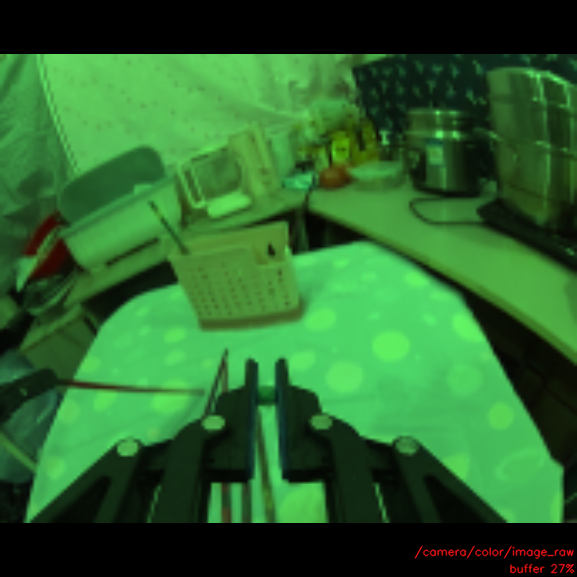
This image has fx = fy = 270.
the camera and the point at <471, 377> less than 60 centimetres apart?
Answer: yes
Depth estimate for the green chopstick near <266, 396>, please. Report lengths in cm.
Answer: Roughly 11.5 centimetres.
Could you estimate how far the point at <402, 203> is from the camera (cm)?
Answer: Roughly 70.9 centimetres from the viewpoint.
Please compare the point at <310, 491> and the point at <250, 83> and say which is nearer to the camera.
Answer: The point at <310, 491>, I think.
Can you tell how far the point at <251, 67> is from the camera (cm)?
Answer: It's 87.2 centimetres away.
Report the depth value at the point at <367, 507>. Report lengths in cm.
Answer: The point at <367, 507> sits about 4.5 centimetres away.
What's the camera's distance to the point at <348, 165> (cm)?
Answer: Close to 95.2 centimetres.
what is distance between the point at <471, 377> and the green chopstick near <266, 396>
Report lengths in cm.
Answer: It's about 29.7 centimetres.
